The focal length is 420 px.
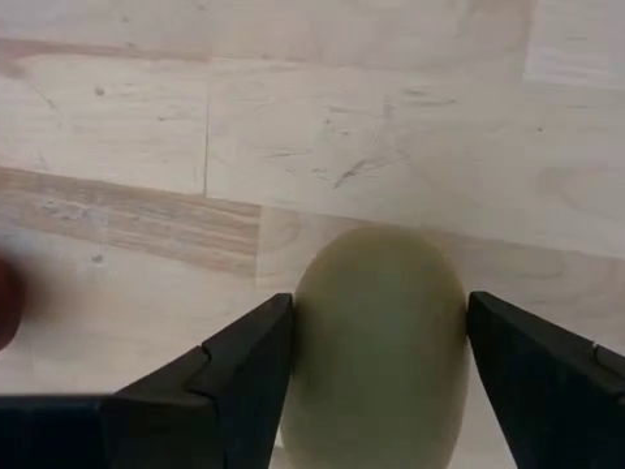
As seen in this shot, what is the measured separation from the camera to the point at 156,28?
0.492 ft

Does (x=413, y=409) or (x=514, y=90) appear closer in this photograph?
(x=413, y=409)

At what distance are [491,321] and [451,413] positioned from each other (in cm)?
3.1

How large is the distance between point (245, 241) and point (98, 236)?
6.2 cm

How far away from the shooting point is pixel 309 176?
0.480 ft

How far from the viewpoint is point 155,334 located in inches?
6.83

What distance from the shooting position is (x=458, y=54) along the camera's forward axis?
0.13 metres

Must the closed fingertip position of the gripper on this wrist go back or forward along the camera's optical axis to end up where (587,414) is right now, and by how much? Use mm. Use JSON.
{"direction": "back", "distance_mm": 49}

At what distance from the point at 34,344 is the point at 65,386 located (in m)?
0.02

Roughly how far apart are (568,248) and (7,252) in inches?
8.53

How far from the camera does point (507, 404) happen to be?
0.08 meters

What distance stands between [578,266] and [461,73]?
72 mm

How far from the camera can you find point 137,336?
0.578 ft

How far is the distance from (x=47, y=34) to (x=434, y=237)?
15.9 cm

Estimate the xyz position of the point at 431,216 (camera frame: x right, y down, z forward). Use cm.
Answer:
(4.0, -0.6, 13.9)

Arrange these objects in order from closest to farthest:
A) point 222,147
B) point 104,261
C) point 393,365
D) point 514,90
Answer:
point 393,365 → point 514,90 → point 222,147 → point 104,261

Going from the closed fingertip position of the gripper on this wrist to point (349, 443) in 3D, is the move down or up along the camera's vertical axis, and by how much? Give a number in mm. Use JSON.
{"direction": "down", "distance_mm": 32}

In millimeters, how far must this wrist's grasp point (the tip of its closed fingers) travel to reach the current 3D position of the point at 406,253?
16

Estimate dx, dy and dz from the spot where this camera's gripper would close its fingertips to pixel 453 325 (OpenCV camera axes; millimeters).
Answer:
(19, 4, -2)

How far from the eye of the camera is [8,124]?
0.17m

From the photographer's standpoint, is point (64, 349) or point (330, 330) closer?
point (330, 330)

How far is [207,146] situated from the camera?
0.15 meters

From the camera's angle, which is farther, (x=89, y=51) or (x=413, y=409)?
(x=89, y=51)

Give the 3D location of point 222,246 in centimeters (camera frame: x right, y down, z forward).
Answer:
(-3.3, 0.5, 15.9)

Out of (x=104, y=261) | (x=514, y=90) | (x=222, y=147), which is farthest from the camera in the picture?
(x=104, y=261)

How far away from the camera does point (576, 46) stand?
0.392 feet

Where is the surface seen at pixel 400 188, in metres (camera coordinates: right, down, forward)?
(0.030, -0.015, 0.140)
